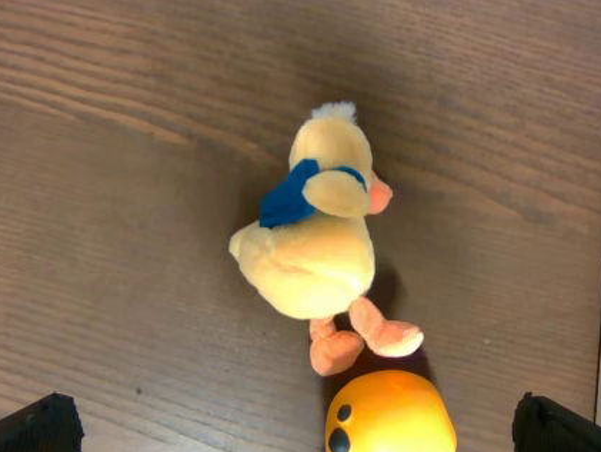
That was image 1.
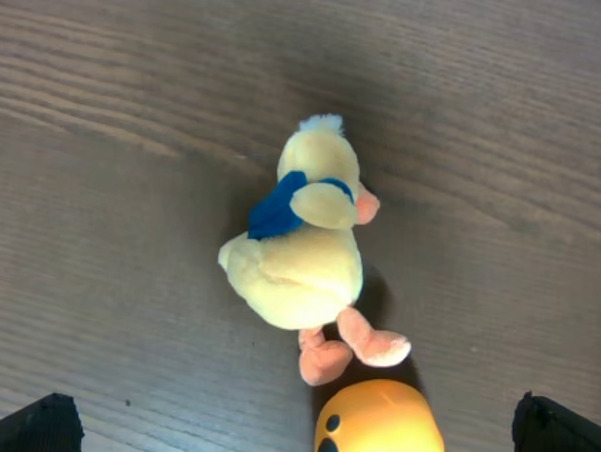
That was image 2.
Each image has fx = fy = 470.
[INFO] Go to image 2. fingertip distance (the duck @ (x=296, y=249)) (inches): 5.6
